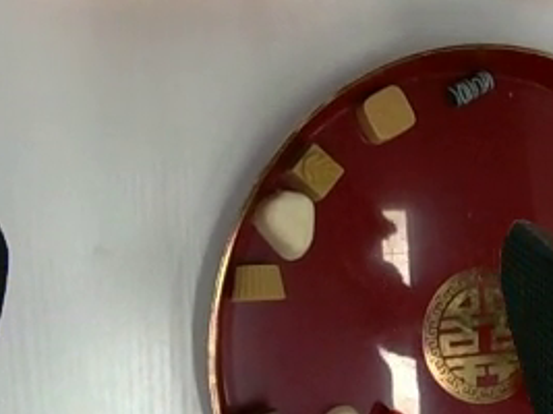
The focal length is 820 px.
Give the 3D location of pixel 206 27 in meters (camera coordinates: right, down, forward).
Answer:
(-0.035, -0.090, 0.404)

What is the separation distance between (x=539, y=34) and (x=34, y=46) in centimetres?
27.4

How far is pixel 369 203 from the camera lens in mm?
418

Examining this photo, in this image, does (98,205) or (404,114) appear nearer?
(98,205)

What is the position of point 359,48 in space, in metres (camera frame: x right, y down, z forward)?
(0.044, -0.084, 0.424)

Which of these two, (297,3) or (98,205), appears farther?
(297,3)

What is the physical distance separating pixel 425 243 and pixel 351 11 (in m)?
0.128

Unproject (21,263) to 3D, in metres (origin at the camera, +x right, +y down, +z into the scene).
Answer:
(-0.118, 0.026, 0.377)

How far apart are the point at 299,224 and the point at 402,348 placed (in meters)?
0.086

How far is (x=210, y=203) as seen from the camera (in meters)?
0.401

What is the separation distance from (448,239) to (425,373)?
7.0cm

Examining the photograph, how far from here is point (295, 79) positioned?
0.415 m

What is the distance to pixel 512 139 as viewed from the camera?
0.441 meters

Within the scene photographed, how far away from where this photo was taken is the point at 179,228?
39.7 cm

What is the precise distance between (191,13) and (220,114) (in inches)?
2.09

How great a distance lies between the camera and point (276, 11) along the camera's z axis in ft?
1.357

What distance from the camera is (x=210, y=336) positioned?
373mm

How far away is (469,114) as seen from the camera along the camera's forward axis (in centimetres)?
43.5

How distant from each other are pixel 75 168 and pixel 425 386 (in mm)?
206

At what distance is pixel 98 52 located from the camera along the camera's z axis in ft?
1.278
